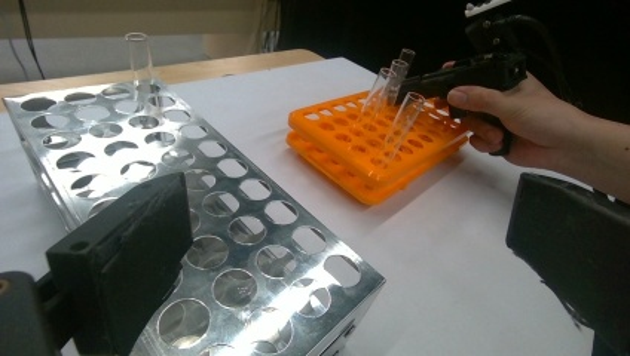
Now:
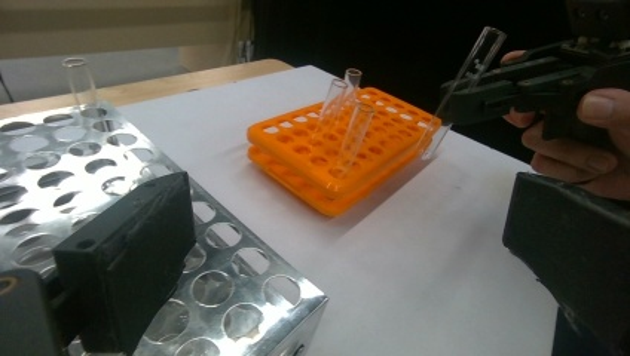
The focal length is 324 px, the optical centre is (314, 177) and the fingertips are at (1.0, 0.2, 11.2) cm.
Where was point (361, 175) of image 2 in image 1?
[402, 167]
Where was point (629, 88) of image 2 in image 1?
out of view
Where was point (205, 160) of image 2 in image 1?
[246, 143]
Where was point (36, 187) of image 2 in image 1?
[103, 154]
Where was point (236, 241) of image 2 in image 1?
[294, 219]
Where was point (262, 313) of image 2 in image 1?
[324, 288]
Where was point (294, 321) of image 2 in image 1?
[356, 298]
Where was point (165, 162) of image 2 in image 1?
[219, 139]
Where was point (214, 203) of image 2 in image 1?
[269, 182]
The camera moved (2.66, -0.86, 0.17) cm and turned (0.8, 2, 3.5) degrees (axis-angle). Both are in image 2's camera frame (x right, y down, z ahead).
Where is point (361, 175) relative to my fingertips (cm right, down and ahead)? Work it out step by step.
In image 1: (402, 167)
Lens distortion: small
With the camera's turn undone = (402, 167) rotated by (-0.8, -2, -3.5) degrees = (389, 167)
Shift in x = 389 - 361 = 28 px
Pixels from centre = 389 - 314 = 75 px
Depth = (focal length * move right - pixels from centre * move ahead) / shift = (324 * 2.66 - 75 * 0.17) / 28 = (861.84 - 12.75) / 28 = 849.09 / 28 = 30.3 cm
Right of the camera = (x - centre x) * depth / focal length = (361 - 314) * 30.3 / 324 = 4.4 cm
Down from the camera = (y - centre y) * depth / focal length = (175 - 177) * 30.3 / 324 = -0.2 cm
Offset = (right, down, depth) - fingertips = (4.4, -0.2, 30.3) - (1.0, 0.2, 11.2) = (3.4, -0.4, 19.1) cm
Between the fingers? no
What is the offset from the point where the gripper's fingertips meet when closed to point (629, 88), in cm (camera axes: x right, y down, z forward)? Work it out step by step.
In image 1: out of view, so can't triangulate
Depth ~ 20.2 cm
Right of the camera ~ 19.8 cm
Down from the camera ~ -5.7 cm
Offset = (right, down, depth) - fingertips = (19.8, -5.7, 20.2) - (1.0, 0.2, 11.2) = (18.8, -5.9, 9.0) cm
Between the fingers? no
